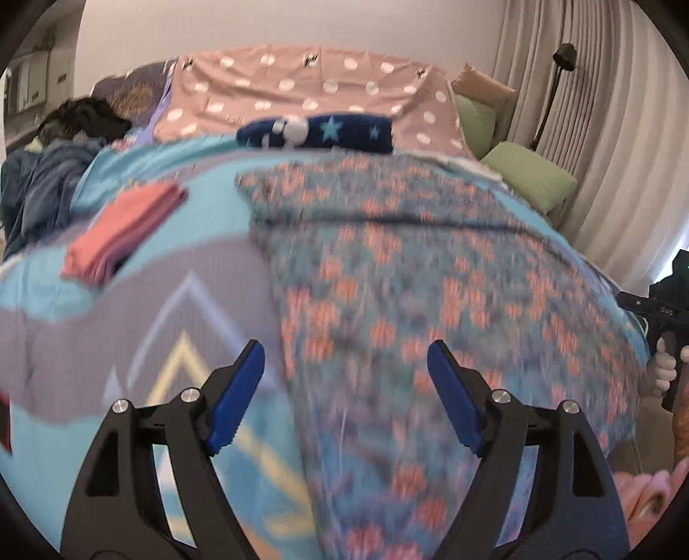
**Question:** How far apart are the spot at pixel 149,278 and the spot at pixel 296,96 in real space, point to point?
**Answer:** 106.2 centimeters

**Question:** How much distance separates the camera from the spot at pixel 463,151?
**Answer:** 109.3 centimeters

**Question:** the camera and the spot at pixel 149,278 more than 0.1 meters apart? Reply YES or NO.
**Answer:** YES

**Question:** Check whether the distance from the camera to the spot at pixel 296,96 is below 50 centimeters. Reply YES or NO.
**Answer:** NO

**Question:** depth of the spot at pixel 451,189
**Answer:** 43.3 centimeters

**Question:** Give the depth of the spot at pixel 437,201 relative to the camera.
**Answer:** 36.9 centimeters

